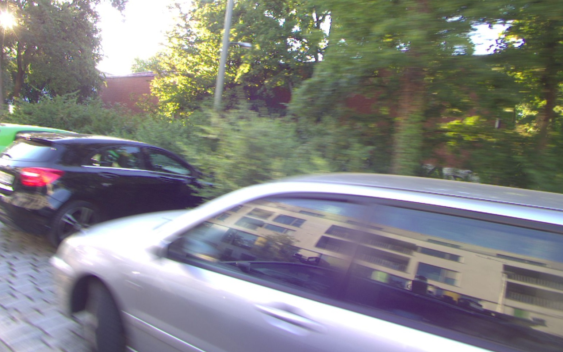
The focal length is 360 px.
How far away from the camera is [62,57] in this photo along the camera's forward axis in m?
17.5

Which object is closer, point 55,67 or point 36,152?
point 36,152

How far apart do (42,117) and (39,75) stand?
471 inches

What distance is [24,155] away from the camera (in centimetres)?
427

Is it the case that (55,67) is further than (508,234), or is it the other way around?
(55,67)

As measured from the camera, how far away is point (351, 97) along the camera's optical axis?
18.7ft

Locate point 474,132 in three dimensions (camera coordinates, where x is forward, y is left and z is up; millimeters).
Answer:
(7186, -3699, 820)

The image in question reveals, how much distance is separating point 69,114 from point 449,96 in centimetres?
1252

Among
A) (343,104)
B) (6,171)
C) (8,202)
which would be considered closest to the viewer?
(8,202)

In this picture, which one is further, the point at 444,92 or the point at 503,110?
the point at 503,110

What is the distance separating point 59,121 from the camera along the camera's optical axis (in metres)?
11.7

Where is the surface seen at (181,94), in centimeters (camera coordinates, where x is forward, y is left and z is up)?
(2183, 619, 487)

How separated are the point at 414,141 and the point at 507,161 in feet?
5.65

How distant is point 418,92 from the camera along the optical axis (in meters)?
5.23

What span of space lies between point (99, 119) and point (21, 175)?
844cm

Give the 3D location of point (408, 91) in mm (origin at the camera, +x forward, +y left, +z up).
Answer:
(5254, -1793, 1159)

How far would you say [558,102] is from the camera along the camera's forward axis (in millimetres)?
6434

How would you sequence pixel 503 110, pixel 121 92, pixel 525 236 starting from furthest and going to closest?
pixel 121 92 > pixel 503 110 > pixel 525 236

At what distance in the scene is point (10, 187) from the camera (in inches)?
165

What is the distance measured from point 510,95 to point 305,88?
321 cm

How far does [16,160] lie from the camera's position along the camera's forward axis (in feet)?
13.8

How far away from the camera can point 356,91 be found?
5.64 m

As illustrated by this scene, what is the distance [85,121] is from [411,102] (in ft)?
37.1
